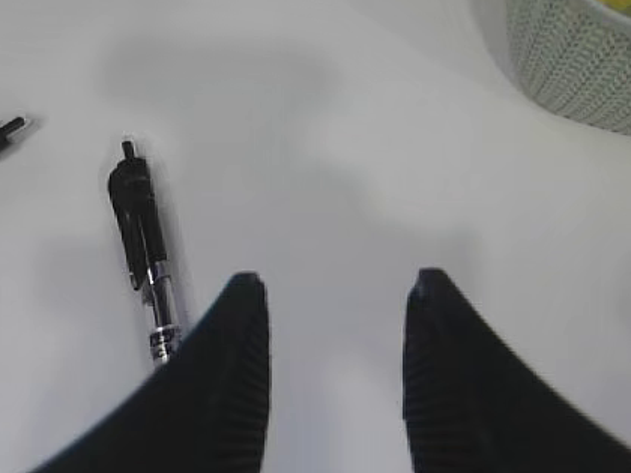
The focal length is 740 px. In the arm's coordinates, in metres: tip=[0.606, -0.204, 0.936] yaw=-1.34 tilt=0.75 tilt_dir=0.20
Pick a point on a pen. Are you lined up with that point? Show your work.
Pen: at (140, 234)
Spot straight below the gripper: (311, 342)
Error right in the image ≈ -0.063 m
Error up in the image ≈ 0.038 m
Image right, in the arm's axes = (cos(yaw), sin(yaw)) = (cos(-1.34), sin(-1.34)) = (0.229, -0.973)
Image up, in the arm's axes = (-sin(yaw), cos(yaw)) = (0.973, 0.229)
Move = error right × image right + error up × image up = -0.063 × (0.229, -0.973) + 0.038 × (0.973, 0.229) = (0.023, 0.070) m
Target = tip + move = (0.606, -0.204) + (0.023, 0.070) = (0.629, -0.134) m
Distance to move = √(0.023² + 0.070²) = 0.074 m
Lined up (within 0.02 m)? 0.074 ≥ 0.02, so no
